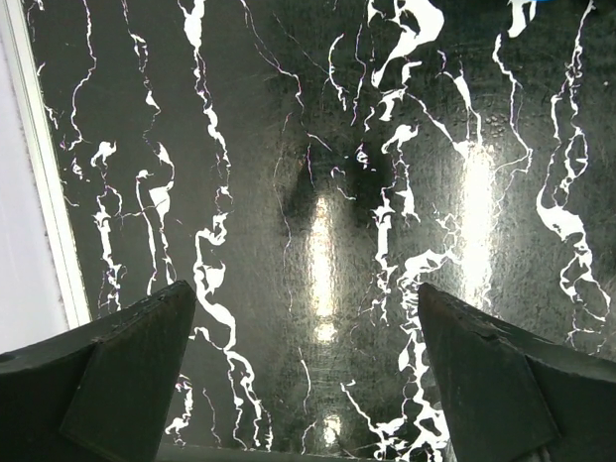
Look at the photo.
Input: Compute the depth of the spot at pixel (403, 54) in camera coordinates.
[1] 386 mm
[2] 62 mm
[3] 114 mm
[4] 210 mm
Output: 4
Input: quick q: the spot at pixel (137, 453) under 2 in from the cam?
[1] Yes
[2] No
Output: 2
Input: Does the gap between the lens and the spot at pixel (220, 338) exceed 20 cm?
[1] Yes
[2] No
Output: 1
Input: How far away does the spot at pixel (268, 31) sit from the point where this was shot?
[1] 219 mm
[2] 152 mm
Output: 1
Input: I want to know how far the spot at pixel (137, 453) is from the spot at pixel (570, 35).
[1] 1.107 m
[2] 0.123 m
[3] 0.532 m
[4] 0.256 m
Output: 4
